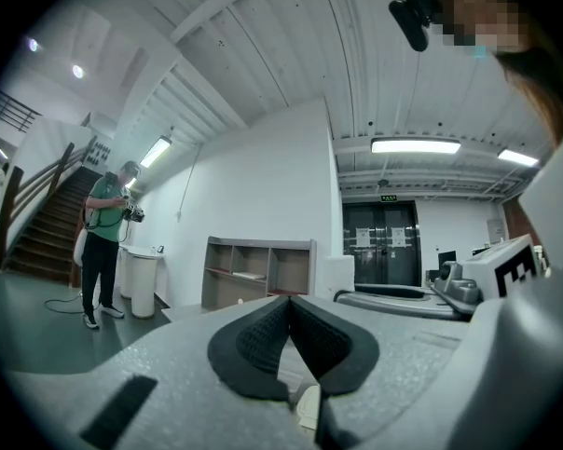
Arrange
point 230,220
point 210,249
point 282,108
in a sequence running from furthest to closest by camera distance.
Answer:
point 282,108 > point 230,220 > point 210,249

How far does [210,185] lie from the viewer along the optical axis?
5.061 ft

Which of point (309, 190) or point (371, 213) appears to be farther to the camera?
point (371, 213)

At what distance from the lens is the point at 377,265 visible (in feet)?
9.288

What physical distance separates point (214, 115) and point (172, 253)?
6.229ft

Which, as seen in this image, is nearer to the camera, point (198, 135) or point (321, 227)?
point (321, 227)

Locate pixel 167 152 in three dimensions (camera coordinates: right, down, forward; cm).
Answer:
(-220.8, -140.3, 213.7)

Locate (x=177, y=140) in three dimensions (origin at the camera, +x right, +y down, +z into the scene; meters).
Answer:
(-1.764, -1.433, 1.881)

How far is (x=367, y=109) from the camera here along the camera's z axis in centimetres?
124.5

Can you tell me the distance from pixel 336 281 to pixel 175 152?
325.6 centimetres

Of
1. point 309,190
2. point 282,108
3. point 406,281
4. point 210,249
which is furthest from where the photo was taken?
point 406,281

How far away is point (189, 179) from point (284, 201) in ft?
5.530

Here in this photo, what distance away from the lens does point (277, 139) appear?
1.273m

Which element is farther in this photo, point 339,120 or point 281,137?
point 339,120

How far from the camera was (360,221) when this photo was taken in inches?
127.96

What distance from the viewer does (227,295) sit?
3.426 feet

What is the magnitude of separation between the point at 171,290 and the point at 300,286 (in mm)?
1700

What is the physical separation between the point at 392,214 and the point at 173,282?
448.8 centimetres

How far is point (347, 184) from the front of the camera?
3.008 m

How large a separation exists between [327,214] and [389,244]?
9.897ft

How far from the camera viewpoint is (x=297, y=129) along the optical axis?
1.204m

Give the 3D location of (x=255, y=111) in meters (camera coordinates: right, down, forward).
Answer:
(-0.334, -1.429, 1.486)

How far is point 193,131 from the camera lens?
176.5cm
